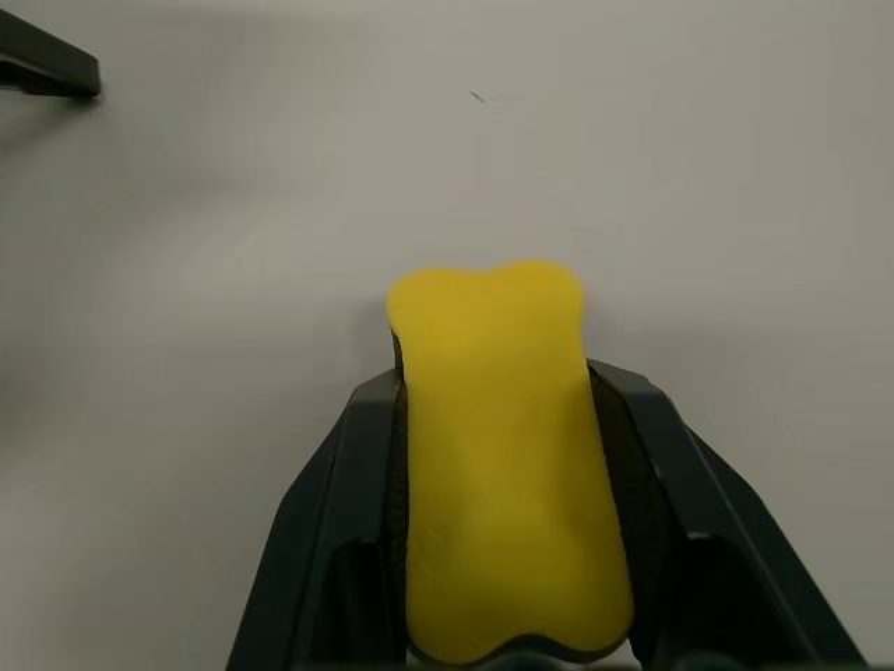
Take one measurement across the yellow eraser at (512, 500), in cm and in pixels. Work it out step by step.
Actual span ≈ 6.0 cm
Opposite edges: (498, 268), (521, 635)
Span in the image = sqrt((521 - 498)^2 + (635 - 268)^2) = 368 px
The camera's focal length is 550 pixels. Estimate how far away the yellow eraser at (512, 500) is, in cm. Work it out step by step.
Depth = focal length * actual span / span in the image = 550 * 6.0 / 368 = 9.0 cm
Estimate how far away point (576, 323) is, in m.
0.10
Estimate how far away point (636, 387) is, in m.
0.08
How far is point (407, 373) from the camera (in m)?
0.09
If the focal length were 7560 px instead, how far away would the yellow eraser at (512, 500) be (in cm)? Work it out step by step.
Depth = focal length * actual span / span in the image = 7560 * 6.0 / 368 = 123.3 cm
